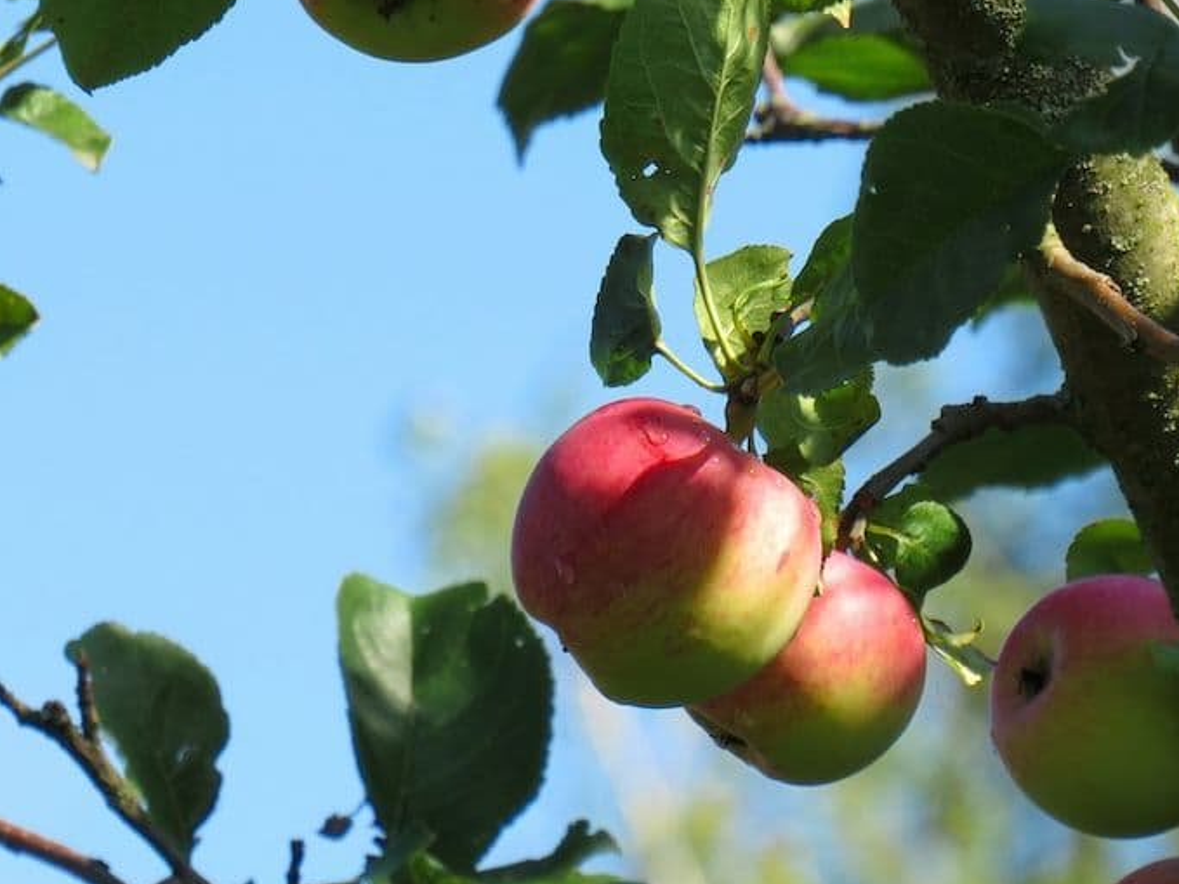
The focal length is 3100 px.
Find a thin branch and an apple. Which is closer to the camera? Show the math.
Thin branch: pixel (947, 436), depth ≈ 70.1 cm
Apple: pixel (665, 553), depth ≈ 63.5 cm
Depths: 63.5 < 70.1
Answer: apple
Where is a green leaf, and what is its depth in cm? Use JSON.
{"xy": [443, 711], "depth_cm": 78.1}
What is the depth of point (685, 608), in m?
0.634
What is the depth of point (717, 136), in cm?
64.0
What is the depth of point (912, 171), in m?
0.600
